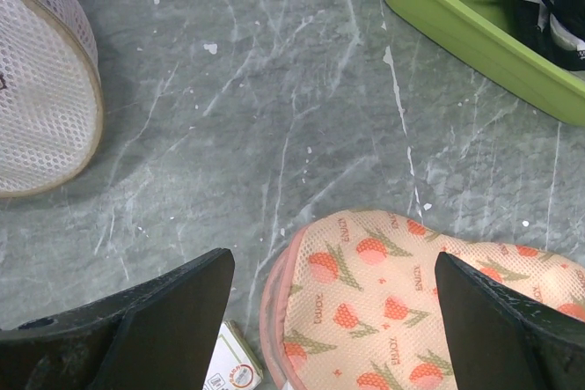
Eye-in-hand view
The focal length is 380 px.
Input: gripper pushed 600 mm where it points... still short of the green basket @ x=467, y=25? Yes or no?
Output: No.
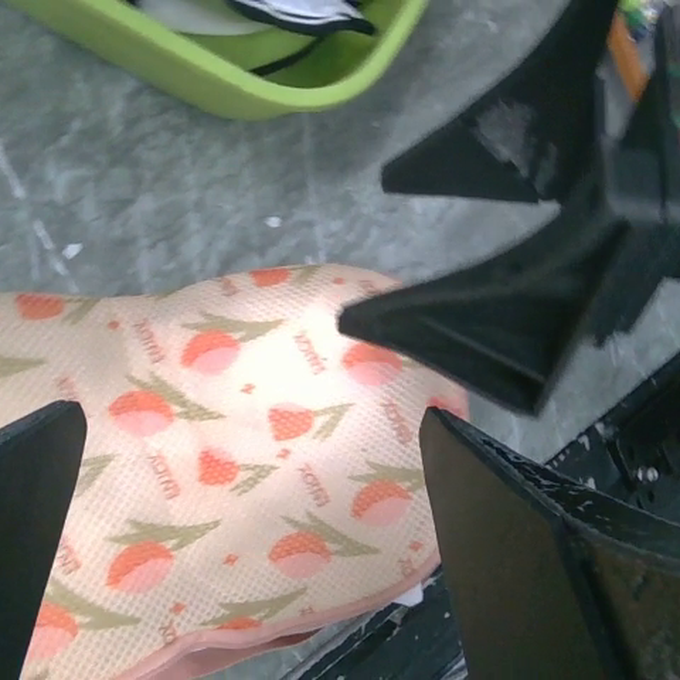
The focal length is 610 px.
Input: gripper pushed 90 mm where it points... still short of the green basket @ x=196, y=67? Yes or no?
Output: Yes.
